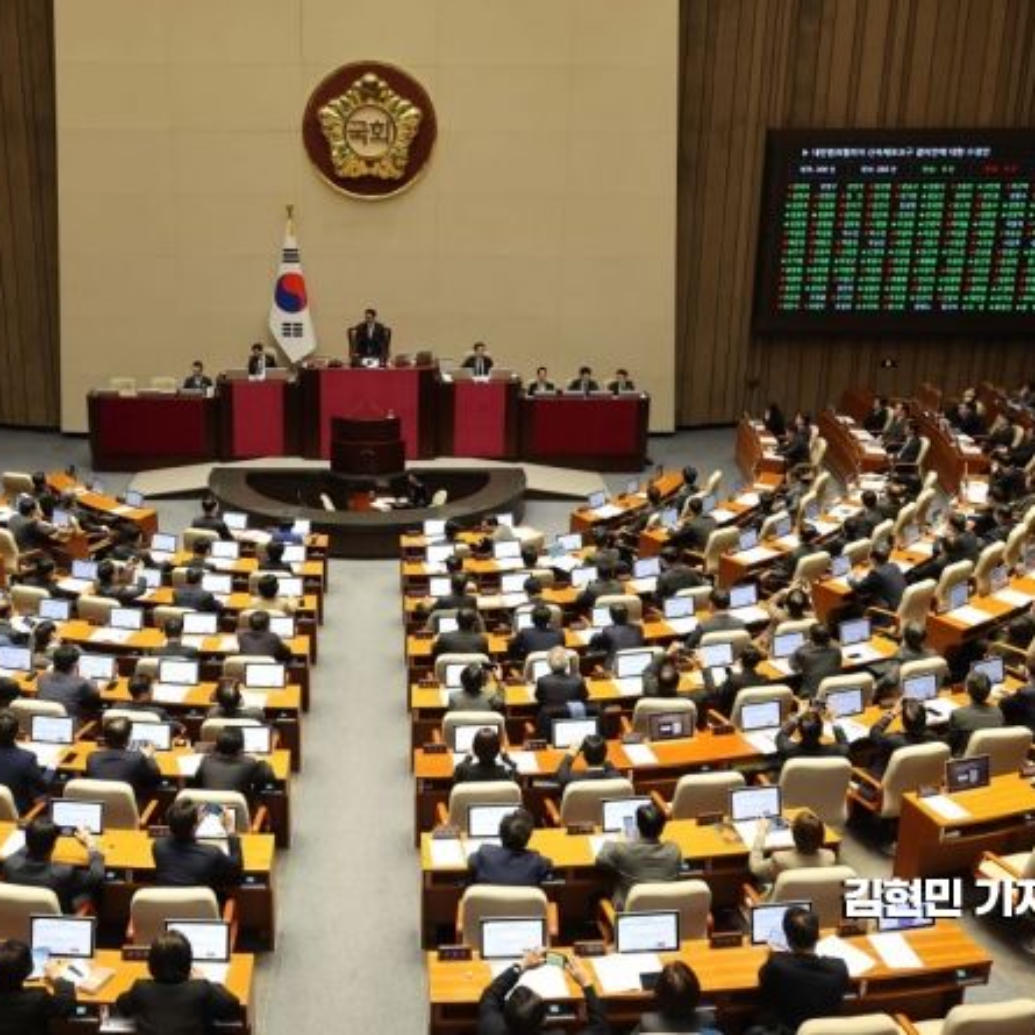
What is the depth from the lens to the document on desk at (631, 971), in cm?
633.2
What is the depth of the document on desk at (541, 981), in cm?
618.4
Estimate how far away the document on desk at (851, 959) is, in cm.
637.5
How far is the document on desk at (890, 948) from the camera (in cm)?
639.8
